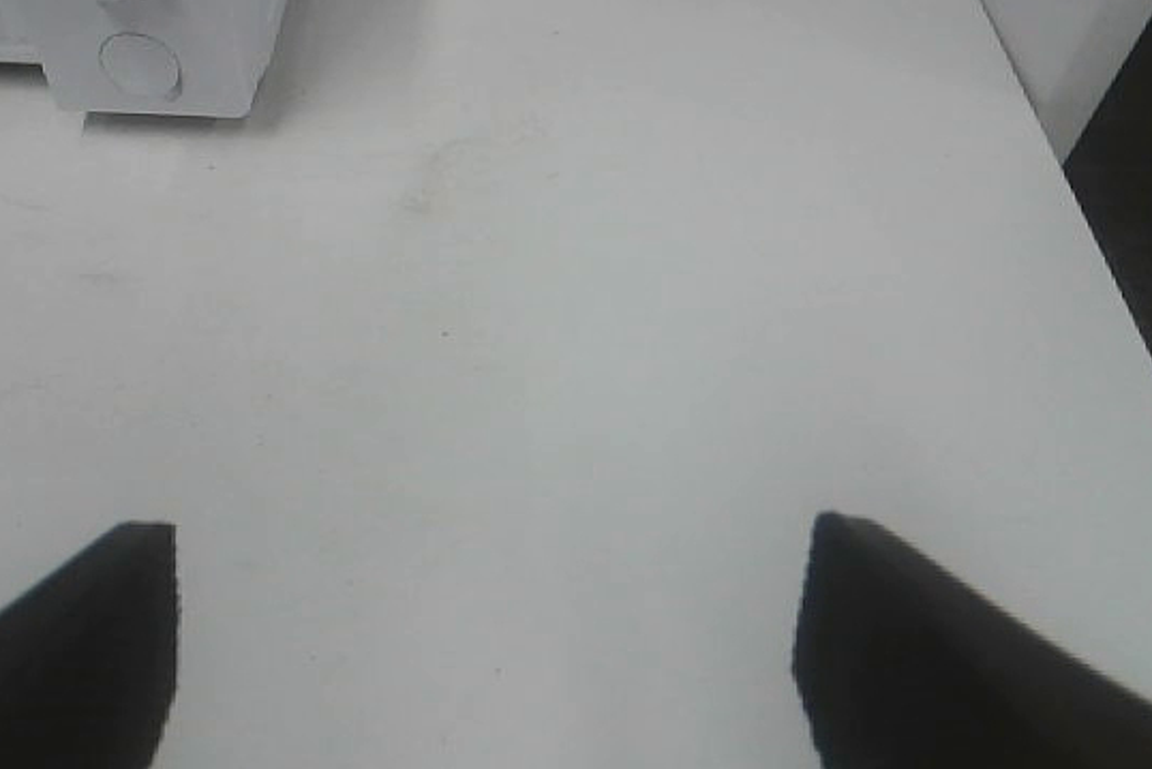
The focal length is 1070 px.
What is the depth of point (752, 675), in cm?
35.1
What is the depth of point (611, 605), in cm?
36.5
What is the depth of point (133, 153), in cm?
51.6
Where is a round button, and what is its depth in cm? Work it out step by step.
Position in the image: (140, 65)
Endpoints: (101, 65), (178, 65)
Apparent span = 178 − 101 = 77 px
Real span ≈ 3.5 cm
Depth = focal length × real span / apparent span = 1070 × 3.5 / 77 = 48.6 cm
